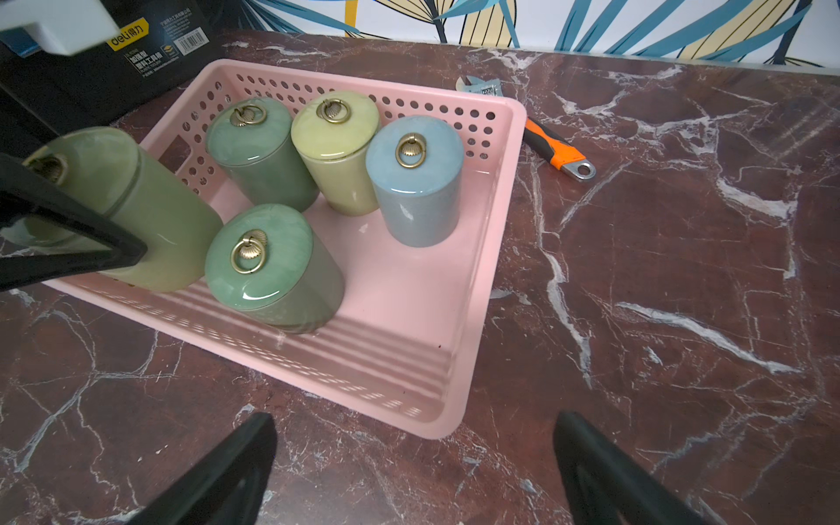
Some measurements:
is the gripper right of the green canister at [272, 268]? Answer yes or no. yes
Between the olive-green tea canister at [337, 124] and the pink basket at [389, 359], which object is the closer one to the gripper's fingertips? the pink basket
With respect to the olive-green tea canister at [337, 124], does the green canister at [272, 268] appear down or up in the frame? down
